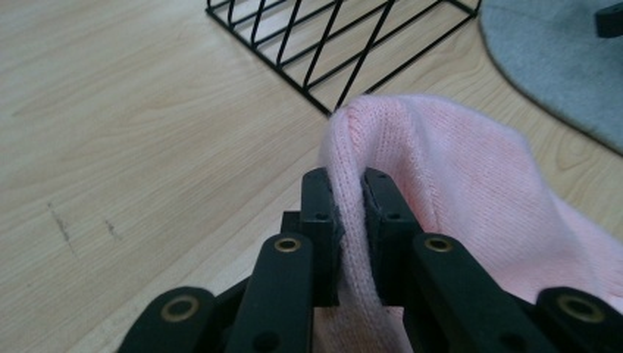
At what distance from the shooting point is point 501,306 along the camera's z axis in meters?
0.053

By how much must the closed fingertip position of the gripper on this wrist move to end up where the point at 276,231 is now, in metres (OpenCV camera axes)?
(-0.030, 0.025, 0.073)

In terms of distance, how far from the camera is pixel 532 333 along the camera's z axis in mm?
48

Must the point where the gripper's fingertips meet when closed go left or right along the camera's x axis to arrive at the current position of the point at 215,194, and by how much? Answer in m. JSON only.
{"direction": "left", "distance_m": 0.069}

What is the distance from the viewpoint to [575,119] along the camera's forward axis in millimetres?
231

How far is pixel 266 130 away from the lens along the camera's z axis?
8.69 inches

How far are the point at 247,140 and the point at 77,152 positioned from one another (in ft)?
0.358

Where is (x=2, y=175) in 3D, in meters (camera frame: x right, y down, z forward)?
(-0.189, -0.001, 0.193)

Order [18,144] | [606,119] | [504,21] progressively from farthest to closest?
[504,21]
[606,119]
[18,144]

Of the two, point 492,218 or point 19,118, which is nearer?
point 492,218

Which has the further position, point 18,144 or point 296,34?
point 296,34

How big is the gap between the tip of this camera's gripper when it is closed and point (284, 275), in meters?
0.055

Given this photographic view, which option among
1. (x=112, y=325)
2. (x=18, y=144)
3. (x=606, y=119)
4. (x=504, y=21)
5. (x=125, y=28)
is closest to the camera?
(x=112, y=325)

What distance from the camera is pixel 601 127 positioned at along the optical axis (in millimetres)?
228

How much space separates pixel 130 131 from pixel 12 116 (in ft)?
0.263

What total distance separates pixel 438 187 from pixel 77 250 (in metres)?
0.193

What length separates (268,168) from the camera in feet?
0.678

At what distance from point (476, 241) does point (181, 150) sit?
18.4 cm

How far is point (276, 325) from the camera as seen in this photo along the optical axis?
50 mm

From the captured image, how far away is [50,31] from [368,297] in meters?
0.321

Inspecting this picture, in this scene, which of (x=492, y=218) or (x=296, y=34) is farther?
(x=296, y=34)

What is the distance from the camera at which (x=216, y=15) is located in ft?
0.894

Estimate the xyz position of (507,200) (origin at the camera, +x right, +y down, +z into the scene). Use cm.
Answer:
(10.6, 1.3, 17.2)

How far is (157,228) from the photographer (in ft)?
0.602

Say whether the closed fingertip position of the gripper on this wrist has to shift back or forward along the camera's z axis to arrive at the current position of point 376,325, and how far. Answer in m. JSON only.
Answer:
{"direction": "back", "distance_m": 0.029}

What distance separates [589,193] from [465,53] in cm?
14.2

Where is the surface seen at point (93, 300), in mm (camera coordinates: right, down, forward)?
(-113, 64, 163)
